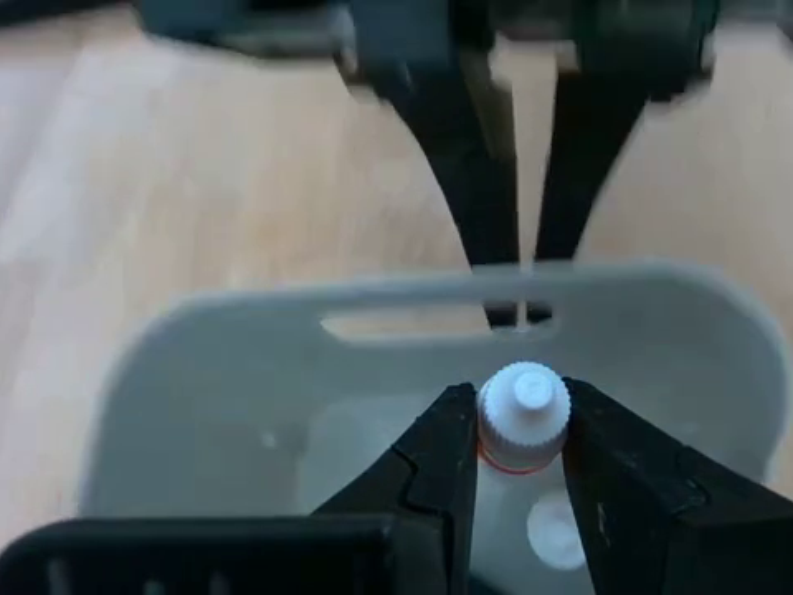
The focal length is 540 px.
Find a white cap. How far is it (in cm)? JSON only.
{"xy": [522, 397], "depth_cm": 8.2}
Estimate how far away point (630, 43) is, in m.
0.095
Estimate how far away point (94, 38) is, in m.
0.282
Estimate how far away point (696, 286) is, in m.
0.095
